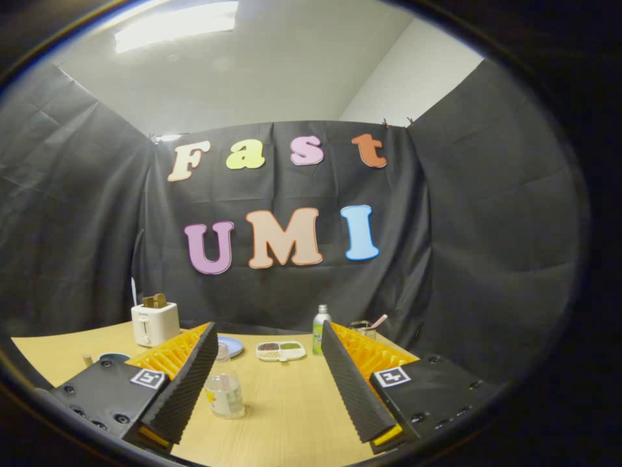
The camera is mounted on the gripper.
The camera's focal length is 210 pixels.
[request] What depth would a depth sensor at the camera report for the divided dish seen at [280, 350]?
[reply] 0.608 m
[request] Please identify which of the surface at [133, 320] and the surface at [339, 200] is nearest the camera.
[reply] the surface at [133, 320]
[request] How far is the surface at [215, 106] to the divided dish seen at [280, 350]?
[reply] 1.878 m
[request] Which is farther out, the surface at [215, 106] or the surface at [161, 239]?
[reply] the surface at [215, 106]
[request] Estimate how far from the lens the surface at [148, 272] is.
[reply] 0.974 m
